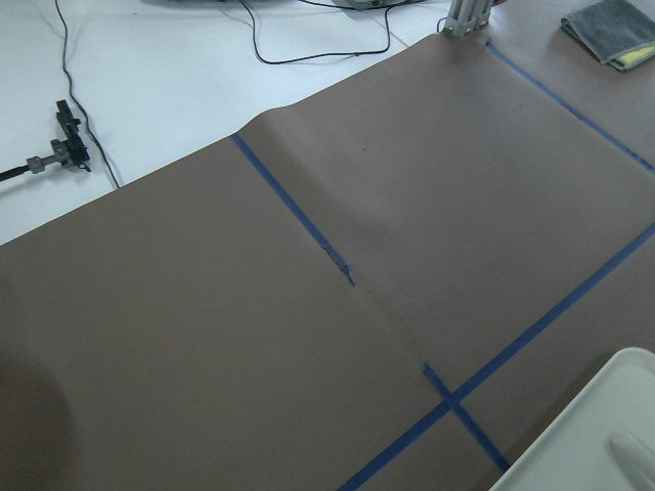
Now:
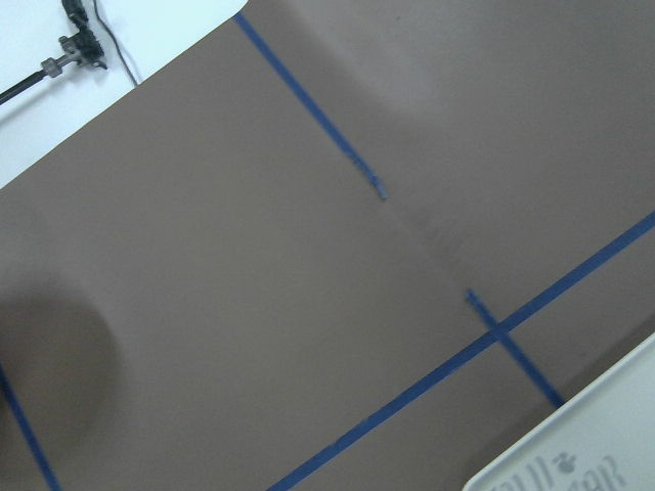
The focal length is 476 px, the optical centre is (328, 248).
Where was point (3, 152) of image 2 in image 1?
out of view
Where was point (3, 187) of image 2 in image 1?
out of view
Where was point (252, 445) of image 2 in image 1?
out of view
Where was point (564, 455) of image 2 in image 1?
out of view
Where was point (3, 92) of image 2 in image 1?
out of view
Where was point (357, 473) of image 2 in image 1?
out of view
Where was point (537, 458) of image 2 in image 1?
out of view
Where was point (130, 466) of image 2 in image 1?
out of view
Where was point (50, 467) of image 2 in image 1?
out of view
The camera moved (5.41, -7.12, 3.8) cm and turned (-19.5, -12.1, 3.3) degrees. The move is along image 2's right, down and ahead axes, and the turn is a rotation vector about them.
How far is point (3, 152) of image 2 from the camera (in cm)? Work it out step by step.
In image 1: out of view, so can't triangulate
Depth by eye ≈ 50.5 cm
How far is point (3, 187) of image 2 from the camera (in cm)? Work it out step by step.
In image 1: out of view, so can't triangulate
Depth by eye ≈ 49.5 cm
